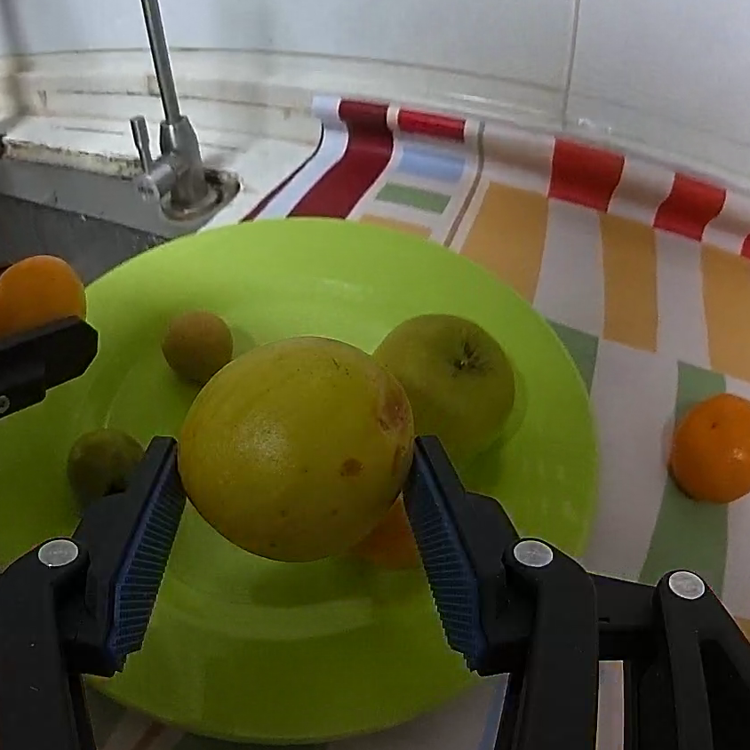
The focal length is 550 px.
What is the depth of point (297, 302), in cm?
24.1
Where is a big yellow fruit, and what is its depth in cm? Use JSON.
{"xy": [298, 441], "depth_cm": 9.3}
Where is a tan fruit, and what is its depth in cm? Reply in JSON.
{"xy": [199, 340], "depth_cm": 20.1}
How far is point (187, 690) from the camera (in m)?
0.117
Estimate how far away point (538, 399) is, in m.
0.181
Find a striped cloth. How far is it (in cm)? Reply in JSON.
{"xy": [678, 288], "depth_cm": 23.7}
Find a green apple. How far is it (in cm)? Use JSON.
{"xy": [451, 369], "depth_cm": 15.6}
